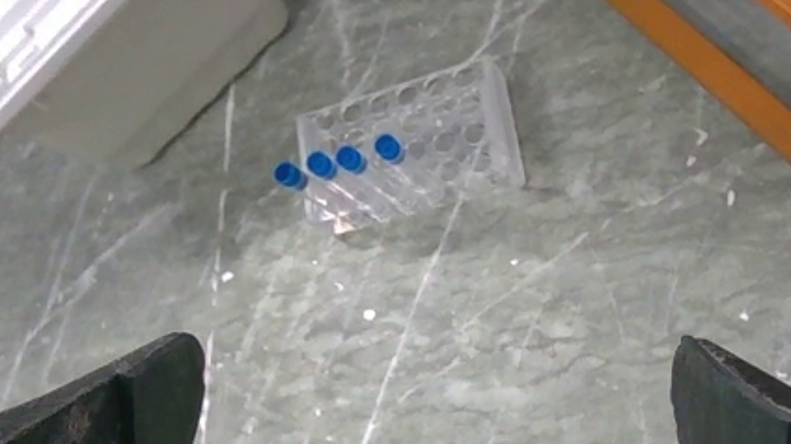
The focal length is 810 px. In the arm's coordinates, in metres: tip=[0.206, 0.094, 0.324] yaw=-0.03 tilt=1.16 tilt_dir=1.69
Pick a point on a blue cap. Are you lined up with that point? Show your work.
Blue cap: pixel (388, 148)
Going straight down, the gripper lands at: (642, 441)
Gap right in the image ≈ -0.118 m
Gap up in the image ≈ 0.154 m
Image right, in the arm's axes = (cos(yaw), sin(yaw)) = (cos(-0.03), sin(-0.03)) = (1.000, -0.030)
Image up, in the arm's axes = (-sin(yaw), cos(yaw)) = (0.030, 1.000)
Move = gap right · image right + gap up · image up = -0.118 · (1.000, -0.030) + 0.154 · (0.030, 1.000) = (-0.113, 0.158) m
Goal = tip + move = (0.206, 0.094) + (-0.113, 0.158) = (0.093, 0.252) m
Distance to move = √((-0.113)² + 0.158²) = 0.194 m
Lined up (within 0.02 m)? 0.194 ≥ 0.02, so no
